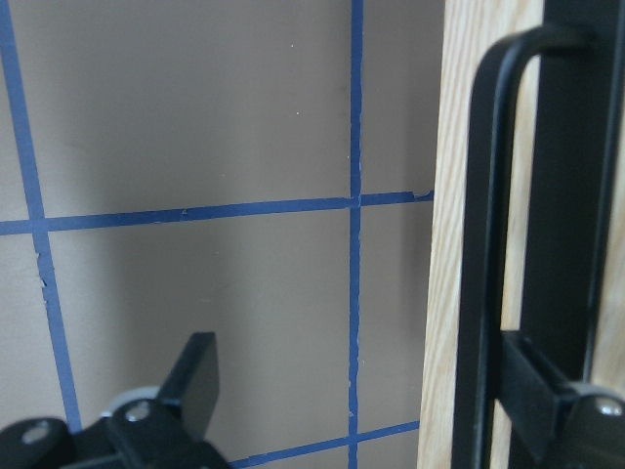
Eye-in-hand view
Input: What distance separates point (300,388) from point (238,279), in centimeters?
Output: The distance is about 12.1 cm.
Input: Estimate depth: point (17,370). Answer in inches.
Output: I'd say 13.5 in.
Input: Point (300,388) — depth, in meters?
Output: Close to 0.415 m.
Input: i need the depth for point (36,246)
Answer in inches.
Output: It's about 12.8 in away.
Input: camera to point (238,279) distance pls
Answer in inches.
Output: Maybe 14.7 in.
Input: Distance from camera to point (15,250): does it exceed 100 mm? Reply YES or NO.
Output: YES
